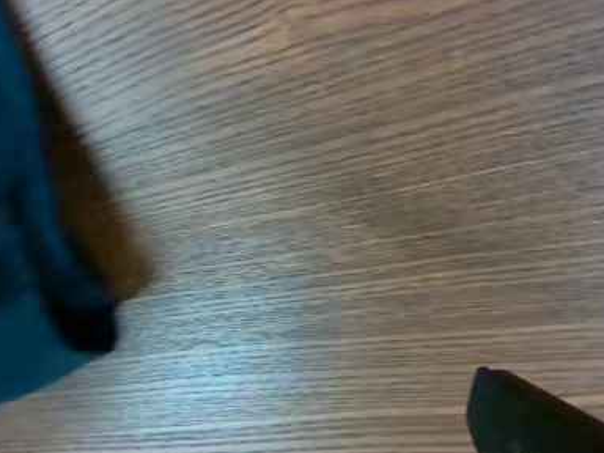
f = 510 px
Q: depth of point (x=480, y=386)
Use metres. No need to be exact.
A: Around 0.10 m.
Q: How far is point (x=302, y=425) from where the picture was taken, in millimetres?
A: Around 193 mm.
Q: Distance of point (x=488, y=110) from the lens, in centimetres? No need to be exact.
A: Around 14 cm.
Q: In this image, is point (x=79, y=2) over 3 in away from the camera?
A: Yes.
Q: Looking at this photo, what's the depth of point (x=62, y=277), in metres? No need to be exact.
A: Around 0.18 m.
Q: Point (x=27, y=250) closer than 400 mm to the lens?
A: Yes.
